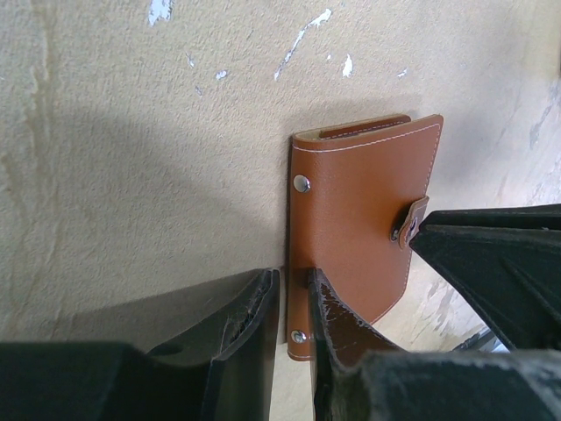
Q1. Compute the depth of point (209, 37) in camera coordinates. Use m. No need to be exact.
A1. About 0.10 m

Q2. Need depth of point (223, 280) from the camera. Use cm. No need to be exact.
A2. About 14 cm

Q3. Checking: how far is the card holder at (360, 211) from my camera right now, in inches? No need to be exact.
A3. About 6 in

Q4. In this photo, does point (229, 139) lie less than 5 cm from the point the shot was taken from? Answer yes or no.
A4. No

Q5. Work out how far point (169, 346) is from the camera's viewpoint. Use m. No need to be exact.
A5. About 0.08 m

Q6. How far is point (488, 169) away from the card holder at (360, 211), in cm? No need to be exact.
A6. About 18 cm

